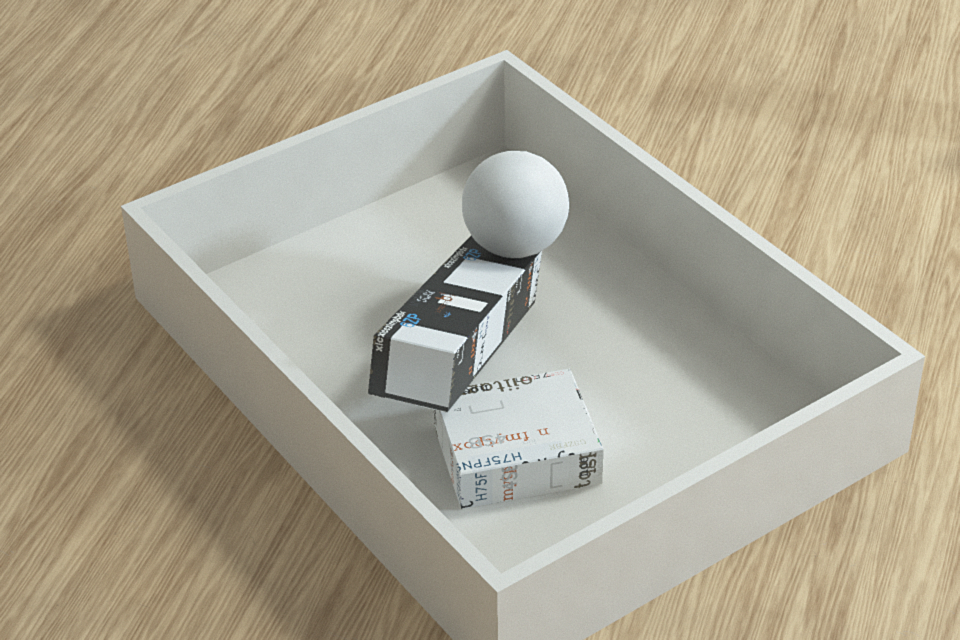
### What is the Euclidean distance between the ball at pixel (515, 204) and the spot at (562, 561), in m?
0.3 meters

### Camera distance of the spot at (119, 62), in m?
1.5 meters

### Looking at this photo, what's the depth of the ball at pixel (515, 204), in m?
1.2 meters

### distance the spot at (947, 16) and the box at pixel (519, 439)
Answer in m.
0.6 meters

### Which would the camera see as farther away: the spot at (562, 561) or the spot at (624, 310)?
The spot at (624, 310)

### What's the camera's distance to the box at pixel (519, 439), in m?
1.1 meters

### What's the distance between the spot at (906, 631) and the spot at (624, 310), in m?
0.3 meters

